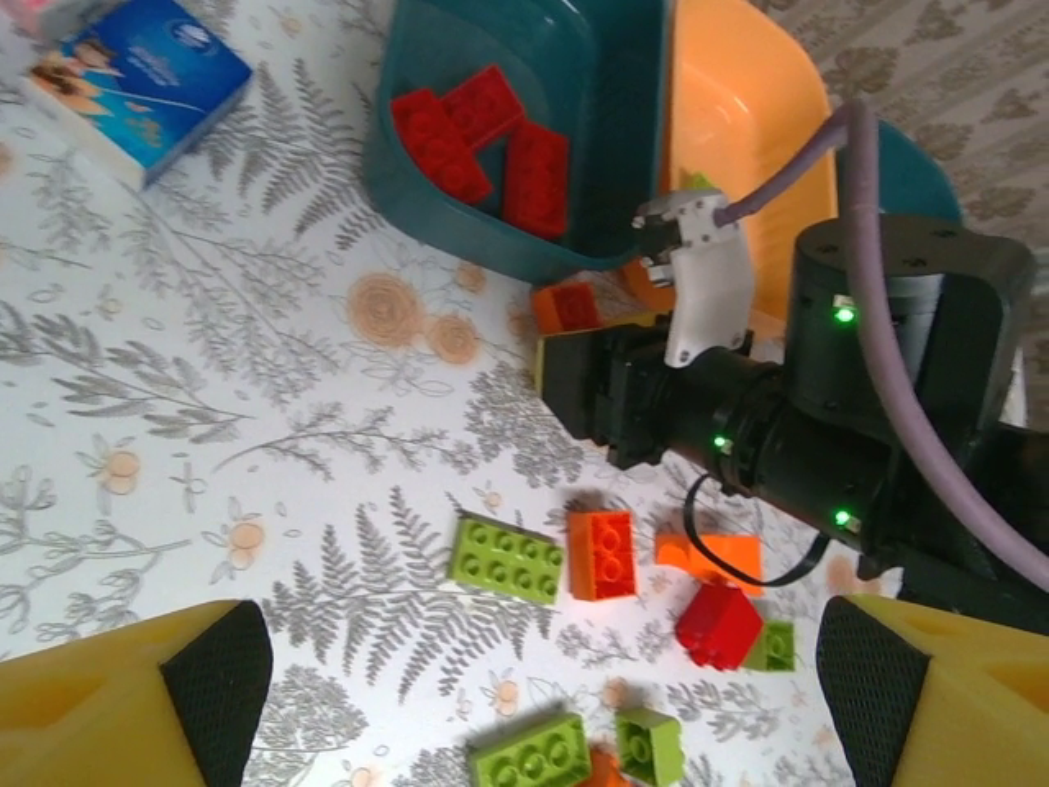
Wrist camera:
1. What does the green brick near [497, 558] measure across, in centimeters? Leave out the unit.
3
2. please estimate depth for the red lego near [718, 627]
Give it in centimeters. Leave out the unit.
38
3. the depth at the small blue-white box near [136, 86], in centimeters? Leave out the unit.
26
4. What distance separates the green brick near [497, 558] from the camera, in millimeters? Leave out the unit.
332
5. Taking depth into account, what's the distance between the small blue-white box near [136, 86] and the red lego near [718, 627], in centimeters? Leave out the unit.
40
